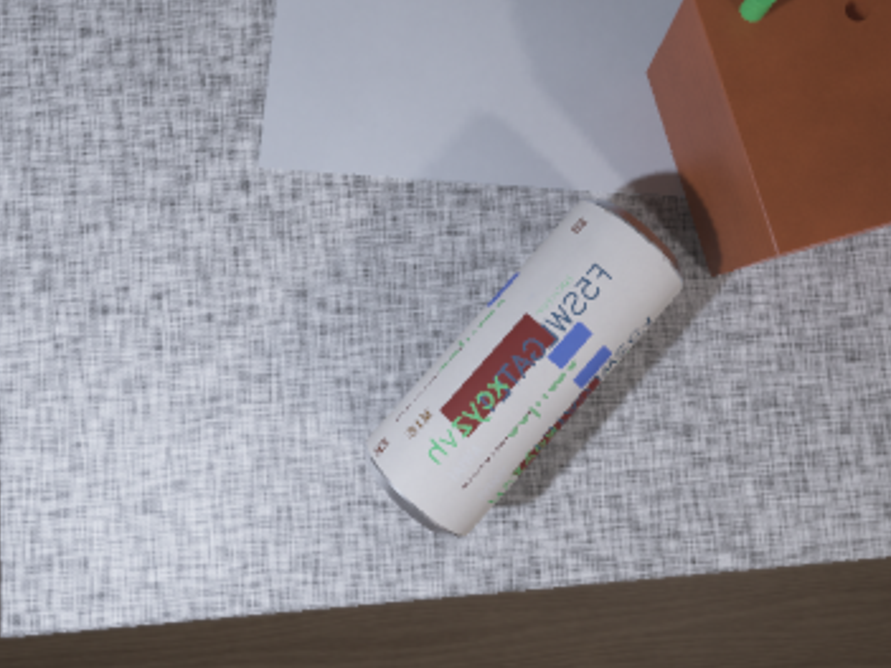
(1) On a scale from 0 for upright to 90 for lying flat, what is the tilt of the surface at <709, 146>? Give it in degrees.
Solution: 0
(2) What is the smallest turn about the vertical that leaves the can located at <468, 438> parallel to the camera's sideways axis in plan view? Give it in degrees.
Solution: 48
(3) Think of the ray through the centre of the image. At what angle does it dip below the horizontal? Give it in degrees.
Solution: 85
